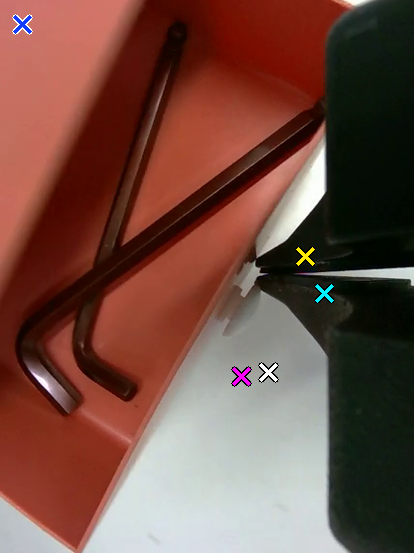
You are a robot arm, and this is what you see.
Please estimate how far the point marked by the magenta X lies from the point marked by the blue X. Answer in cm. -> Estimated: 21 cm.
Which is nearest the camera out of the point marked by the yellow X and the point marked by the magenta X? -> The point marked by the yellow X is closer.
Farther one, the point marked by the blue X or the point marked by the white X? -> I'd go with the point marked by the white X.
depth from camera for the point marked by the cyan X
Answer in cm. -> Roughly 8 cm.
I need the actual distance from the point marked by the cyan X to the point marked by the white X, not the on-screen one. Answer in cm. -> Approximately 17 cm.
